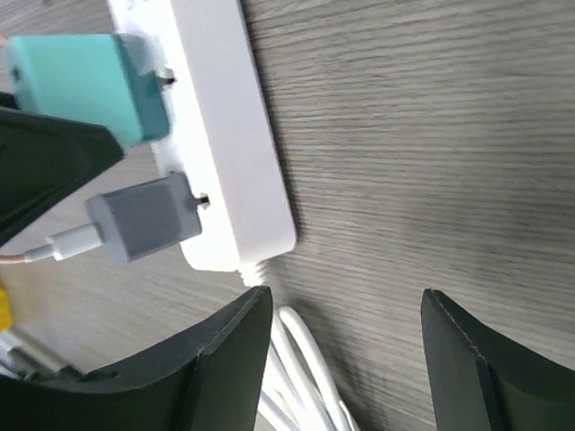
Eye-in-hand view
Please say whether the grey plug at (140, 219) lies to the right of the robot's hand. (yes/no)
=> No
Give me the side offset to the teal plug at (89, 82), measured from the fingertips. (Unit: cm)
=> Probably 9.3 centimeters to the left.
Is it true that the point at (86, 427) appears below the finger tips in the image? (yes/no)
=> Yes.
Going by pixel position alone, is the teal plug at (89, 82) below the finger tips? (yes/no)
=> No.
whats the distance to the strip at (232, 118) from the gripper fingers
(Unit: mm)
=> About 86 millimeters from the strip at (232, 118).
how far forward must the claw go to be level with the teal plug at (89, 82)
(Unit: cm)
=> Estimated 6.4 centimeters.
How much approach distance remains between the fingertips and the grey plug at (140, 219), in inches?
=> Approx. 1.4 inches.
